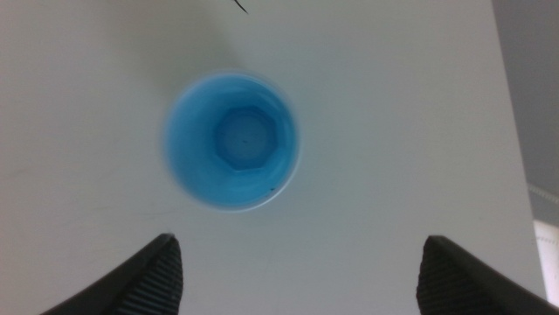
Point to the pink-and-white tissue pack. I don't see any pink-and-white tissue pack in this image.
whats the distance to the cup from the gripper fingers 16.7 centimeters, roughly.
